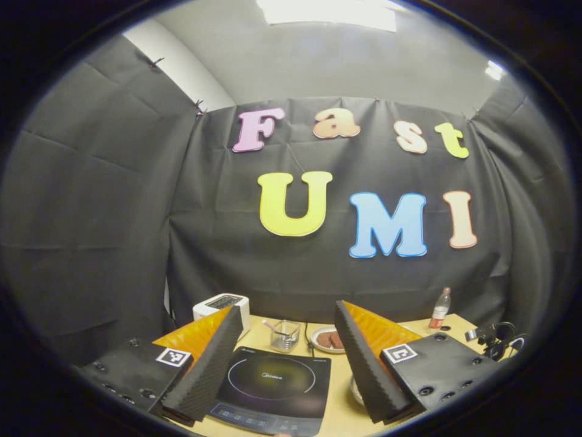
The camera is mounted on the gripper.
Could you check if the spot at (358, 235) is closer to the camera than 30 cm?
Answer: No
Quick one: the spot at (368, 272) or the spot at (243, 158), which is farther out from the camera?
Answer: The spot at (243, 158) is more distant.
If I'm looking through this camera, how far away is the spot at (350, 204)? (in cm)
Answer: Roughly 82.5 cm.
Guess how far the spot at (164, 311) is from the lens. (in cm)
Answer: Depth: 76.5 cm.
Give an estimate of the distance between the spot at (310, 204) and the spot at (350, 204). (in cm)
Answer: approx 17.6 cm
How far away from the viewer does the spot at (353, 276) sit? (in cm)
Answer: I'd estimate 76.4 cm.
